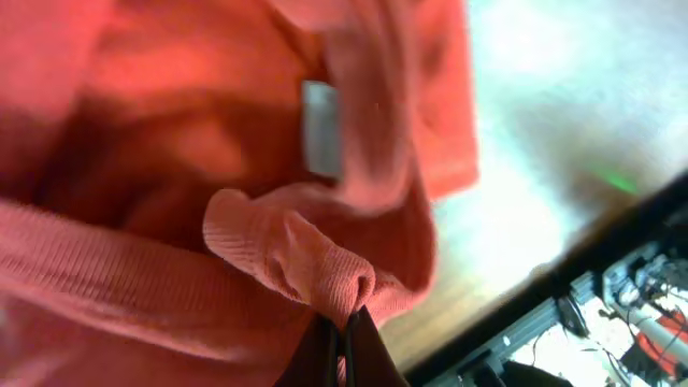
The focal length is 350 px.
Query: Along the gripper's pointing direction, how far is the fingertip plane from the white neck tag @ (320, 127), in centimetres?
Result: 8.1 centimeters
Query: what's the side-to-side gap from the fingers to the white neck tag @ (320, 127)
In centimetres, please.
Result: left by 1.0 centimeters
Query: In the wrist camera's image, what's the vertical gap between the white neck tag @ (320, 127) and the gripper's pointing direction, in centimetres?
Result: up by 3.1 centimeters
